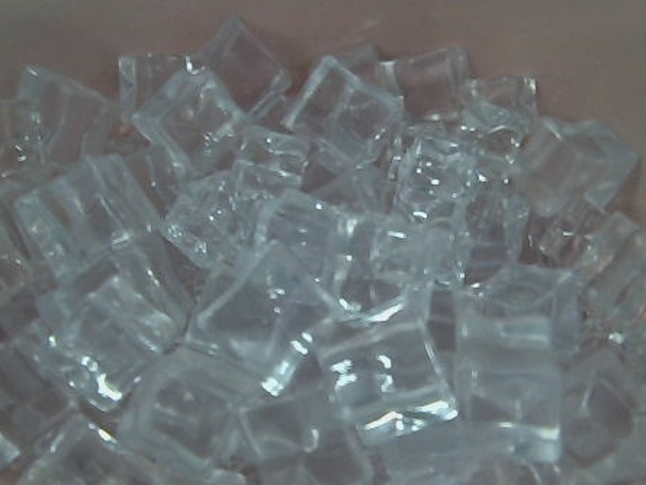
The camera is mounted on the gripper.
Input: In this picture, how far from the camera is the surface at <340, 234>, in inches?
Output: 6.7 in
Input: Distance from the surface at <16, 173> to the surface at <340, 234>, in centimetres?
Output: 8.2 cm
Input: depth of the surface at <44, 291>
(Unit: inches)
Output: 6.3 in
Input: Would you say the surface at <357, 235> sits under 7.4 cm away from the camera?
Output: no
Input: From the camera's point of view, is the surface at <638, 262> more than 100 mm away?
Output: yes
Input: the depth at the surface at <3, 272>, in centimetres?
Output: 15.5 cm
